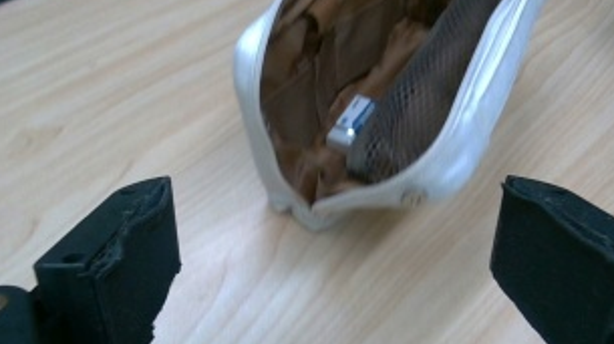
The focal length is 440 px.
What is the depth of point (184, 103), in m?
0.311
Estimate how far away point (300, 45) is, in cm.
22.4
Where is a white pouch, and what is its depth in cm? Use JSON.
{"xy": [331, 53], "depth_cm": 26.1}
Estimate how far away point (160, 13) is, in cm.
37.6
